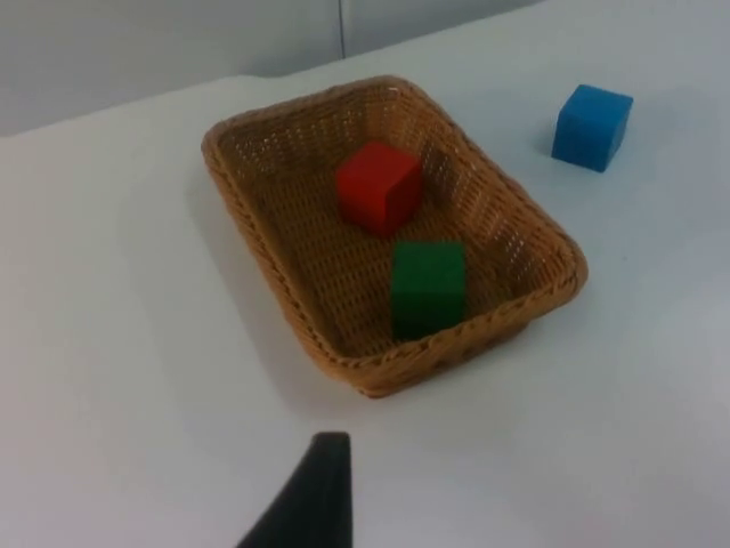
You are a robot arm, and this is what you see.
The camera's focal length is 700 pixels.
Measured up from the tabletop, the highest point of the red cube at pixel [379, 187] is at 0.06 m.
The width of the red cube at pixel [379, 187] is 0.07 m.
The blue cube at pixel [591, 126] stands 0.05 m high.
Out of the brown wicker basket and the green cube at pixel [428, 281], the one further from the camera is the brown wicker basket.
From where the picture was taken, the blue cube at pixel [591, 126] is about 0.59 m away.
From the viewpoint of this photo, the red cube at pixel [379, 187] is 0.52 m away.
